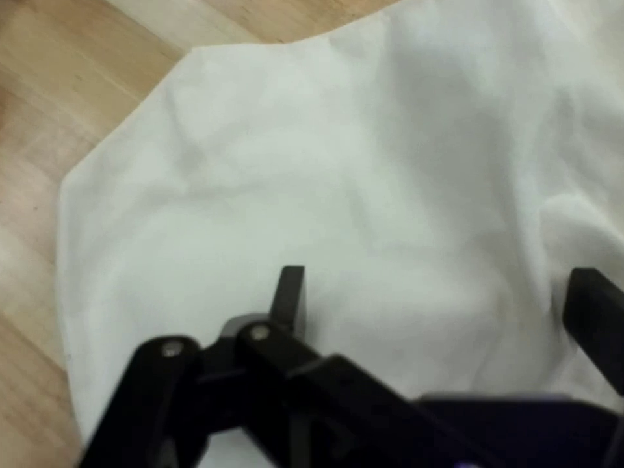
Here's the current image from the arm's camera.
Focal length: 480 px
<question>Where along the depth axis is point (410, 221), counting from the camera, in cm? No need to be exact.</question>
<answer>About 18 cm.</answer>
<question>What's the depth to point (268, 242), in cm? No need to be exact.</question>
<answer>About 19 cm.</answer>
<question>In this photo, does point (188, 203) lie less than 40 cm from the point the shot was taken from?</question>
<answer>Yes.</answer>
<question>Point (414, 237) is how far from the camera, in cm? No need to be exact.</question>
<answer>About 18 cm.</answer>
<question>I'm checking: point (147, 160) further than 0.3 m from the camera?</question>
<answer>No.</answer>
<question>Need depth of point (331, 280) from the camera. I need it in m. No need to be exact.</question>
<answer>About 0.18 m.</answer>
